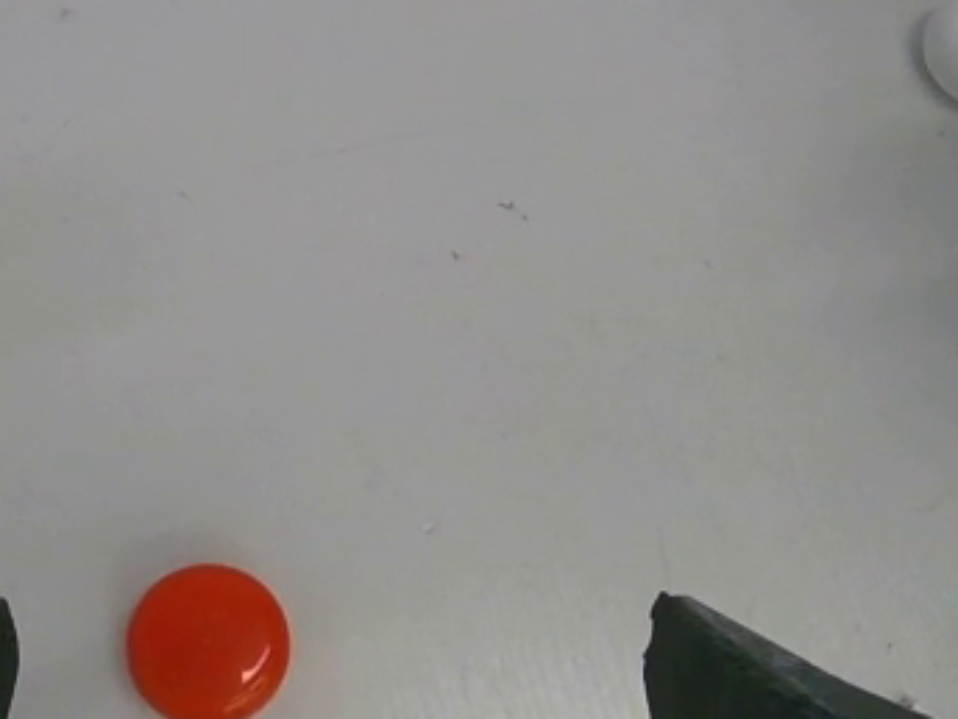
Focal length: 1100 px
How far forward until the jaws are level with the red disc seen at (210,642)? 0.089 meters.
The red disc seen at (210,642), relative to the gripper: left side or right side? Left.
